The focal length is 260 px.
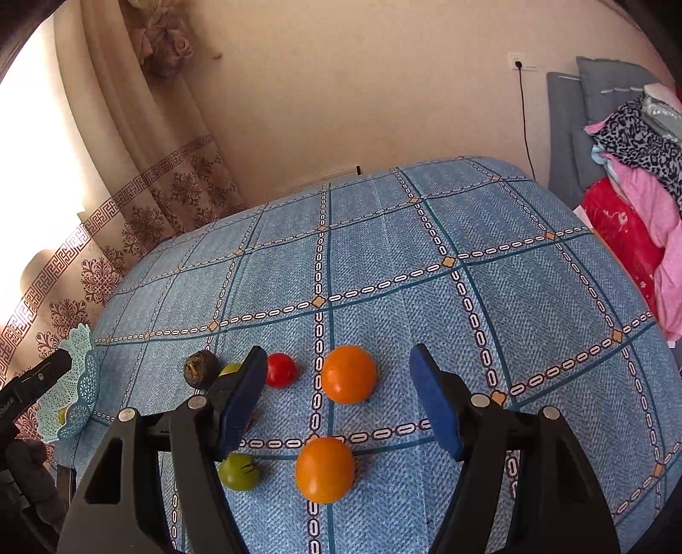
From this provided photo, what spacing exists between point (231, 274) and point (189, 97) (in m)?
1.064

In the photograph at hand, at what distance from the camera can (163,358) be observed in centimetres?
25.2

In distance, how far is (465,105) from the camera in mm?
897

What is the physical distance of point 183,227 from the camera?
78.6 centimetres

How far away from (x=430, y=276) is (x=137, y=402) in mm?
345

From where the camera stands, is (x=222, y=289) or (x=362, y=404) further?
(x=222, y=289)

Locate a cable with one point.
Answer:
(523, 99)

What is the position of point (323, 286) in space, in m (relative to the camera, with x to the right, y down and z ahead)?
(-0.014, 0.005, 0.262)

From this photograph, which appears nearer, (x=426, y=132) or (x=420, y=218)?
(x=420, y=218)

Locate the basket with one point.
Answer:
(79, 396)

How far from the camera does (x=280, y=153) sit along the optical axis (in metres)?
1.091

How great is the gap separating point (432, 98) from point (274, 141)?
2.420ft

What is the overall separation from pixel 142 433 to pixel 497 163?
0.485 meters

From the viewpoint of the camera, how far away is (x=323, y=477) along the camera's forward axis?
0.116 meters

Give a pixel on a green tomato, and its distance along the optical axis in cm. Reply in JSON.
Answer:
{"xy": [240, 471], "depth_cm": 13.2}

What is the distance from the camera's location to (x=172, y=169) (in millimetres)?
710

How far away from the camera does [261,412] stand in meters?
0.185

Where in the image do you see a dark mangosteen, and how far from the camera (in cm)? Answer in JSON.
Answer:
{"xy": [199, 369], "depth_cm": 20.6}

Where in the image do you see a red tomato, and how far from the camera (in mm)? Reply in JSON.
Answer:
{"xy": [280, 370], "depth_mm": 188}

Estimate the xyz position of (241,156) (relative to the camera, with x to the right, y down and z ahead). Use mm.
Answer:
(-454, -588, 1081)

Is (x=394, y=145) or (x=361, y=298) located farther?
(x=394, y=145)

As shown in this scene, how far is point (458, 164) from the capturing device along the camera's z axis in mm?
370
